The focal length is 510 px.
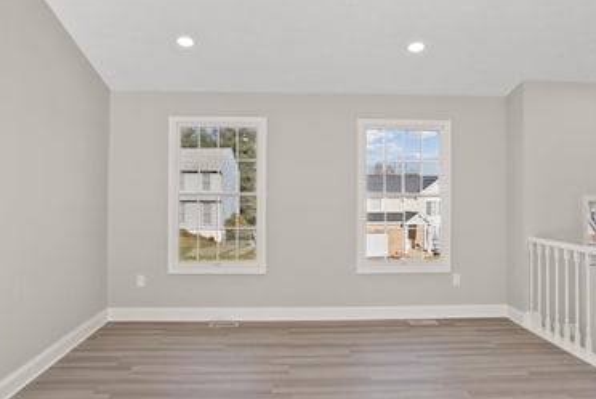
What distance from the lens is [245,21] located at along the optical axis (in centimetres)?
402

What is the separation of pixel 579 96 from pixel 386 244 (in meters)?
2.43

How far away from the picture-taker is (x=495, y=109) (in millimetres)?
5292

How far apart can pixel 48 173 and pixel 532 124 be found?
4.34m

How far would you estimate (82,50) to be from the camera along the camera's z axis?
14.6 ft

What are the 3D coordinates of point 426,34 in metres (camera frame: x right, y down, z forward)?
(1.09, -1.39, 4.17)

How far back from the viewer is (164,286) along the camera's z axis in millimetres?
5246

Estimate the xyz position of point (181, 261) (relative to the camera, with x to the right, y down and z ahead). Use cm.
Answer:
(-118, 64, 529)

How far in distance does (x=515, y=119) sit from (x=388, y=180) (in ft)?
4.71

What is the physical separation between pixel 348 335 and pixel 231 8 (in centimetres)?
295

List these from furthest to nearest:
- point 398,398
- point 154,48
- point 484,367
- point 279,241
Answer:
1. point 279,241
2. point 154,48
3. point 484,367
4. point 398,398

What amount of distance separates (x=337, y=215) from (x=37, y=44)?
3047mm

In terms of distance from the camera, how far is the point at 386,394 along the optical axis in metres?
3.19

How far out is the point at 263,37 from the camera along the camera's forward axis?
4.24 metres

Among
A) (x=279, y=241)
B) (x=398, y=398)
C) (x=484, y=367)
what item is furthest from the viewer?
(x=279, y=241)

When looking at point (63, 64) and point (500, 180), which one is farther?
point (500, 180)

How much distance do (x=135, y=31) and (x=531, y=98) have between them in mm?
3733

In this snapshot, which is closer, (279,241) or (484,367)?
(484,367)

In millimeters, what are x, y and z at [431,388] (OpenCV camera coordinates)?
(869, 1218, 3280)

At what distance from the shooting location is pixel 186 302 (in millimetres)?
5253

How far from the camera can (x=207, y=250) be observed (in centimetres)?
533

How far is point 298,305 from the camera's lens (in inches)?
207

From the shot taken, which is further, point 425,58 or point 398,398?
point 425,58
